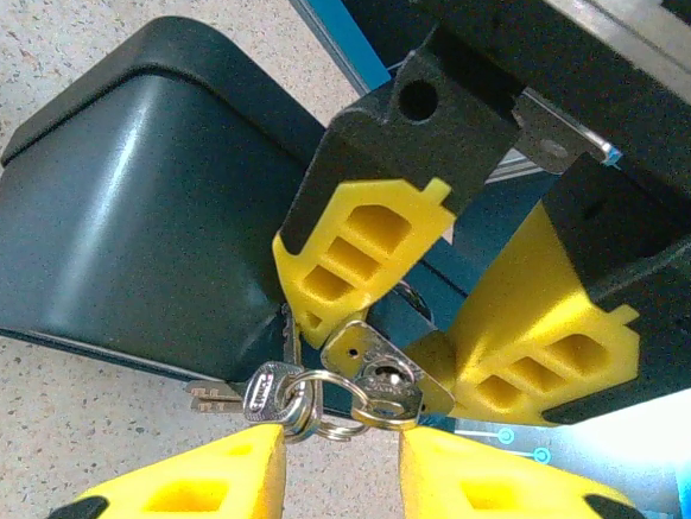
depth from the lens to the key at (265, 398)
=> ~0.101 m
